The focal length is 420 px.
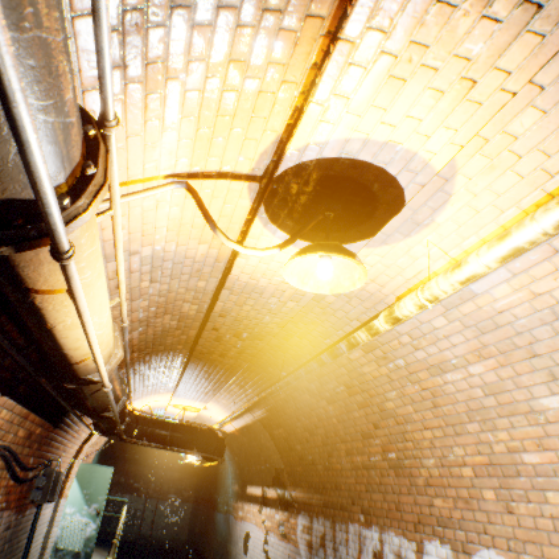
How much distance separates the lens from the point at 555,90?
2.09 m

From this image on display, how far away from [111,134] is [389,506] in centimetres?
518

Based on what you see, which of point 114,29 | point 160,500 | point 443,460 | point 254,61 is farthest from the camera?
point 160,500

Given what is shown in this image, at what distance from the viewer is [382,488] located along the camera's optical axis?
17.0ft

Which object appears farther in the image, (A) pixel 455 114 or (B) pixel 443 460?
(B) pixel 443 460

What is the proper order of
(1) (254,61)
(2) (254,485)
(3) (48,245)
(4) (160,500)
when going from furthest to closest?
(4) (160,500) > (2) (254,485) > (1) (254,61) > (3) (48,245)

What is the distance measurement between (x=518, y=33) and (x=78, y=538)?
11.2 meters

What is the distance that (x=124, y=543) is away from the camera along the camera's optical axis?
47.3 feet

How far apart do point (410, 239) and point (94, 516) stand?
985 centimetres

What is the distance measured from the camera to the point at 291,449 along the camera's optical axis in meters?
7.68

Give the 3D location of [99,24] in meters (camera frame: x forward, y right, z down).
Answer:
(1.08, -0.46, -0.64)

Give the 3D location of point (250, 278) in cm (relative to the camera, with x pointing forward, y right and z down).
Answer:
(372, -28, 0)

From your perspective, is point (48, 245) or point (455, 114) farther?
point (455, 114)

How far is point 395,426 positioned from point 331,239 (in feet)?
8.70

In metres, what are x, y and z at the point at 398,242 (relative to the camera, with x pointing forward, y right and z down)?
(3.17, 0.81, -0.25)

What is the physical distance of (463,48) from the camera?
1.86 meters

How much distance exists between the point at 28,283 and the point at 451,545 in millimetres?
4421

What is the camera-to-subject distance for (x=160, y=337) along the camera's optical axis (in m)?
5.35

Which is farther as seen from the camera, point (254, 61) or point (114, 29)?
point (254, 61)

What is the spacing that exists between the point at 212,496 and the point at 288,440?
10092mm

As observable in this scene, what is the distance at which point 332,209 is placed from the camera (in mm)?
2705

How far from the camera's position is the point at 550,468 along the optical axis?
3227 mm

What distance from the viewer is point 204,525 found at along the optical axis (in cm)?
1532
